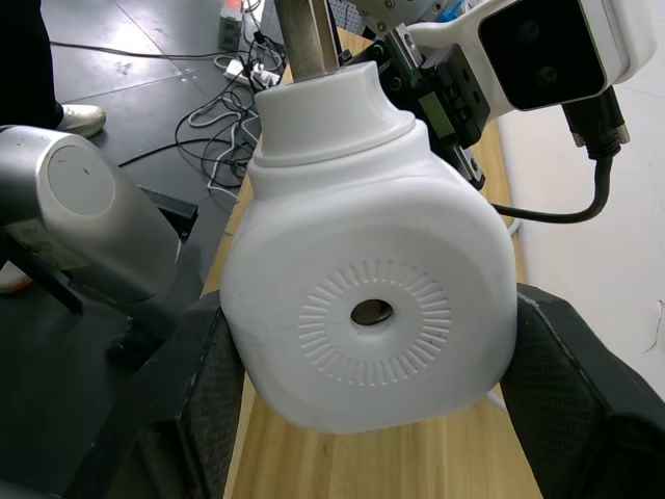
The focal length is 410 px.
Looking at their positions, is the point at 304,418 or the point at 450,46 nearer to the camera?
the point at 304,418

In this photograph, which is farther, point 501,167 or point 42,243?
point 501,167

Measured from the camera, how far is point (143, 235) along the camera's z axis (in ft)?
1.306

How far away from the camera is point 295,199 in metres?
0.073

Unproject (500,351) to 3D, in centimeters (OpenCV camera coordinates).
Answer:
(3.5, 2.1, 8.3)

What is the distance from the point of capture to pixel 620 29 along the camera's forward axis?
132 mm

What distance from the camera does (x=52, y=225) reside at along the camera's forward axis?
30.0cm

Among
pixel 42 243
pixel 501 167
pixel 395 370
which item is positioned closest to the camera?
pixel 395 370

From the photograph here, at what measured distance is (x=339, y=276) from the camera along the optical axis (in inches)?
3.00

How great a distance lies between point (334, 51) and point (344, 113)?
0.017 m

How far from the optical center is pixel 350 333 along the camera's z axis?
0.272ft

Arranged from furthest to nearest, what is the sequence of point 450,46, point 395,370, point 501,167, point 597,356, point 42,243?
point 501,167
point 42,243
point 450,46
point 395,370
point 597,356

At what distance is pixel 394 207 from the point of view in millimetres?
69

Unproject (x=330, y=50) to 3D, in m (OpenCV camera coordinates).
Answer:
(0.000, -0.038, 0.078)

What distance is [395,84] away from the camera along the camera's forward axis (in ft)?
0.548

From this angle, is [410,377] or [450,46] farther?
[450,46]

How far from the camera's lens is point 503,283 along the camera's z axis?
76mm

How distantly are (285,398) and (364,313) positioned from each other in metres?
0.025

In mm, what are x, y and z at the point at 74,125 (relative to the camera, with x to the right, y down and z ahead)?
(-729, -352, 1141)

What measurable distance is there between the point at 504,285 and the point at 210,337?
0.183 ft

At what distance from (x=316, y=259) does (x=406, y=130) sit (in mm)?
29

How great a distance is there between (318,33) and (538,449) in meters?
0.086

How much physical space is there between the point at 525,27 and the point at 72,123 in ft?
4.275
